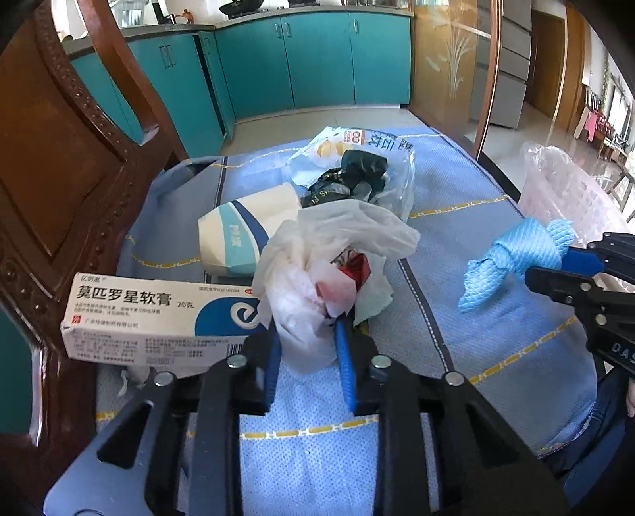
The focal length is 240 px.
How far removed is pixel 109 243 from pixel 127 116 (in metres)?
0.586

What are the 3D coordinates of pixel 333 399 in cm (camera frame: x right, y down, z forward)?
(1.6, 8.9, 13.1)

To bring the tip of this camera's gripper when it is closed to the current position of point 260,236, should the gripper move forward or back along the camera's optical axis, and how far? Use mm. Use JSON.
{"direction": "forward", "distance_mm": 51}

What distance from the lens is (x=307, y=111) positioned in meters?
1.484

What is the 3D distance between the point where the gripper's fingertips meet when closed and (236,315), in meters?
0.044

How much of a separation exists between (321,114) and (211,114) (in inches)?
28.99

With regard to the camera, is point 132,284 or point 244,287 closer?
point 132,284

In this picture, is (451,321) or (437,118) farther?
(437,118)

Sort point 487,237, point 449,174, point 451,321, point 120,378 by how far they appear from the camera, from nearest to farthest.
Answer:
1. point 120,378
2. point 451,321
3. point 487,237
4. point 449,174

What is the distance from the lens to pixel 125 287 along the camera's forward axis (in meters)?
0.109

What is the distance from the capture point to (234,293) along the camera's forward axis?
0.152 metres

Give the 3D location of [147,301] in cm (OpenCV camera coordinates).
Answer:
(-8.8, 2.5, 11.2)

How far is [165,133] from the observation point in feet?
0.784

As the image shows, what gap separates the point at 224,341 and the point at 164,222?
0.186 meters

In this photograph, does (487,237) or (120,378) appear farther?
(487,237)

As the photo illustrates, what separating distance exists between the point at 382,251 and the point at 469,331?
9.2 centimetres

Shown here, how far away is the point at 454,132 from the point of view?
1.034 meters

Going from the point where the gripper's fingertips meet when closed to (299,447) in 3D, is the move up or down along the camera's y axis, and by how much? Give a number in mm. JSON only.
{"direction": "down", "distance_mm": 81}

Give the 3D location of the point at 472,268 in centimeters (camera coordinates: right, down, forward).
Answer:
(10.1, 0.8, 12.5)

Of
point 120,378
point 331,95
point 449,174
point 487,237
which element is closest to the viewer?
point 120,378

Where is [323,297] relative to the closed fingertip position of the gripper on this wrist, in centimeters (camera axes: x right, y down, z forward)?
(0.7, -1.6, -2.5)

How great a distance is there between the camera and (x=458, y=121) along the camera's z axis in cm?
96.1

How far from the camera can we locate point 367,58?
1.162 m

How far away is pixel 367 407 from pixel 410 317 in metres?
0.106

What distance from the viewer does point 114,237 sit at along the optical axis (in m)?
0.147

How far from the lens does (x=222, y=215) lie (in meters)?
0.183

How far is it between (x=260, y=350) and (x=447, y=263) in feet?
0.528
